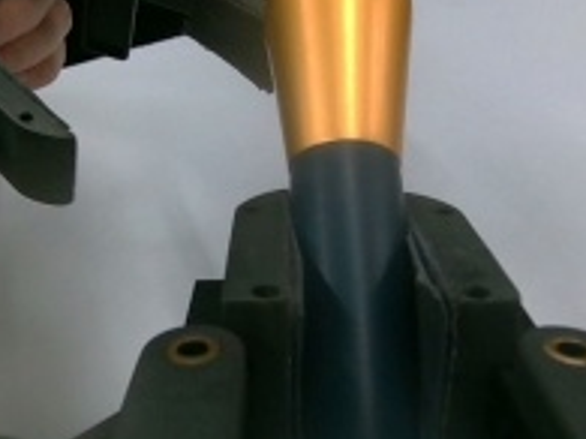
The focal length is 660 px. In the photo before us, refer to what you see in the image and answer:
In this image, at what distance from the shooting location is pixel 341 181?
81mm

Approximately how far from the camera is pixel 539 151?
0.32m

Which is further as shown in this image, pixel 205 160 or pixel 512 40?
pixel 512 40

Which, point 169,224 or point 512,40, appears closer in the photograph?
point 169,224

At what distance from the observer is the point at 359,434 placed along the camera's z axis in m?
0.08

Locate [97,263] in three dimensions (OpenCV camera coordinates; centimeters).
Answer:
(-9.3, 2.1, 31.0)

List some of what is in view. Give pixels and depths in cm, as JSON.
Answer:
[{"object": "handle", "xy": [356, 344], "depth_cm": 7.8}]

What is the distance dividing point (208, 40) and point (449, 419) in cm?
17.1

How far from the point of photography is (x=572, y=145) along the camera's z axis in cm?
32.1

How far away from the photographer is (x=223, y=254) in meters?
0.30

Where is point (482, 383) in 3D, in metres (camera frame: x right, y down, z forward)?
(0.021, 0.018, 0.074)

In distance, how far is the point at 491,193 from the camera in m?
0.30

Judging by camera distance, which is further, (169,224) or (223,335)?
(169,224)

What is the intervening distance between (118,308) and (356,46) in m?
0.23

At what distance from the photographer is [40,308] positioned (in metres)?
0.29

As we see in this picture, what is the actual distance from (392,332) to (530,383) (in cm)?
1.8

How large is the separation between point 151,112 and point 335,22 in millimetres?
342

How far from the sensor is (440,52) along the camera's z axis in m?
0.41
